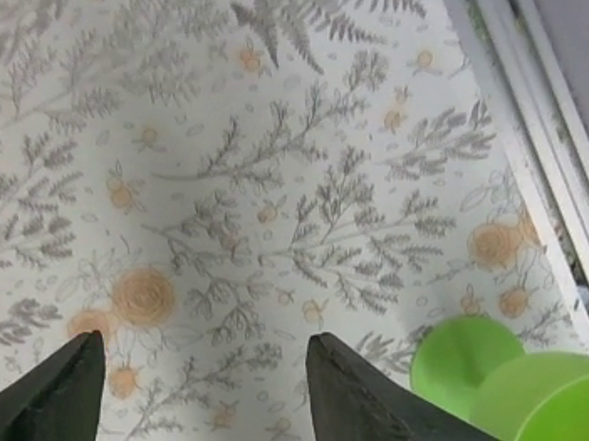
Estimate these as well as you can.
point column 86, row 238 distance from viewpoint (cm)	41
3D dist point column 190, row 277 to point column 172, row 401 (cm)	8
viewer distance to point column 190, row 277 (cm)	41
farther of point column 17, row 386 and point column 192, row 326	point column 192, row 326
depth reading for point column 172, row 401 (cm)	41
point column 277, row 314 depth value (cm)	42
